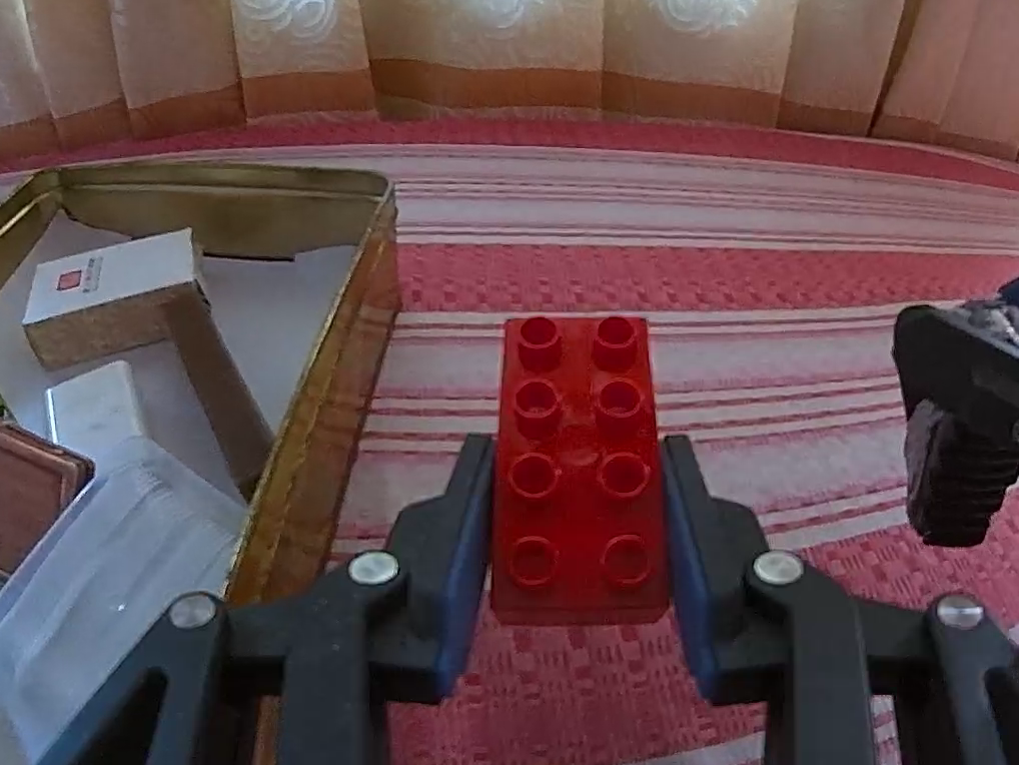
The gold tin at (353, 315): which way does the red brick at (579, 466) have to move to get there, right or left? Left
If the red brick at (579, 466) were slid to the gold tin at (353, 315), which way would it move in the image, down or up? Up
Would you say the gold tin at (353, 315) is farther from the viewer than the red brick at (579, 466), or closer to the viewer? Farther
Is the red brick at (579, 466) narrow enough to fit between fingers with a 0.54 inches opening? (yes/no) No
